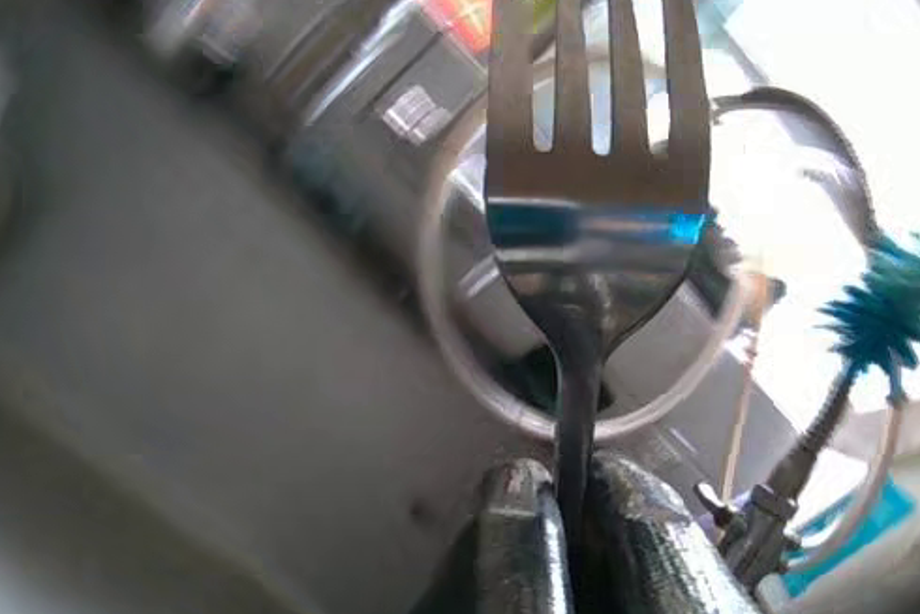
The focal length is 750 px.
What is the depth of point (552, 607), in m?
0.065
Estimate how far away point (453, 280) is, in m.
0.459
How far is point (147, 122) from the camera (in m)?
0.421
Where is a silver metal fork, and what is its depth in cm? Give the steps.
Pixel: (592, 231)
Edge pixels: (498, 260), (686, 260)
Apparent size = 686 - 498 = 188 px
Actual size ~ 2.7 cm
Depth = focal length * actual size / apparent size = 750 * 2.7 / 188 = 10.8 cm
